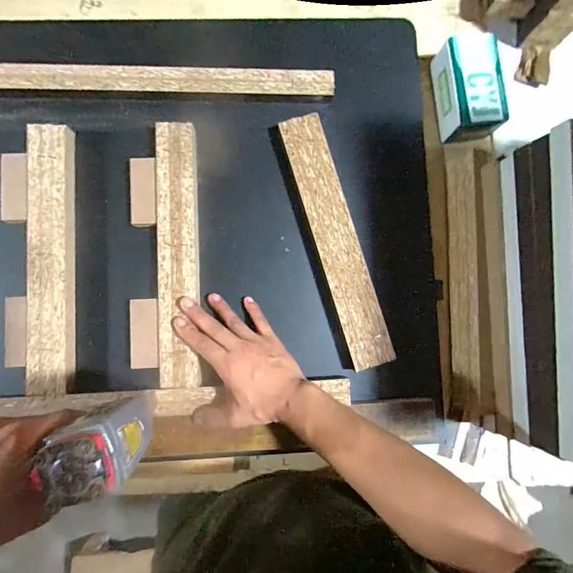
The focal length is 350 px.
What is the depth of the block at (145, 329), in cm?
41.5
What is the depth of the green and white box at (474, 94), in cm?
43.9
